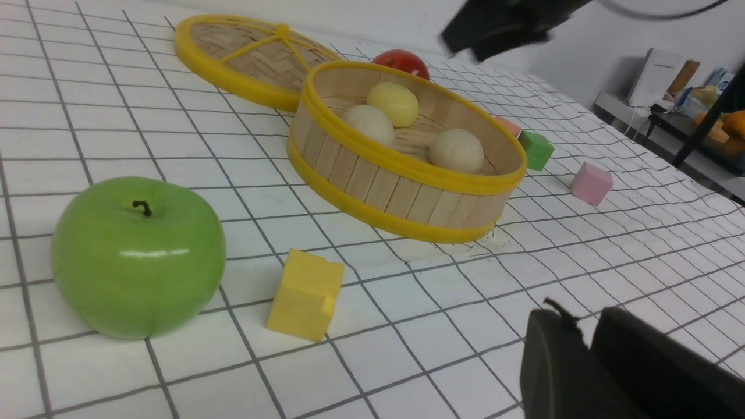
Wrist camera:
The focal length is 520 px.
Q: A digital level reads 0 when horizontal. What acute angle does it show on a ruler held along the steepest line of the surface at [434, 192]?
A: 84°.
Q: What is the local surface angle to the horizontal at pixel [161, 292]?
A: 75°.
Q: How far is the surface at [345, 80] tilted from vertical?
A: 12°.
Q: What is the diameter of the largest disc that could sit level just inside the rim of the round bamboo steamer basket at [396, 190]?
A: 0.207 m.
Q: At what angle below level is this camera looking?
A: 31°.
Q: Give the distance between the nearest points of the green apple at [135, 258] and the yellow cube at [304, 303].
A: 0.034 m.
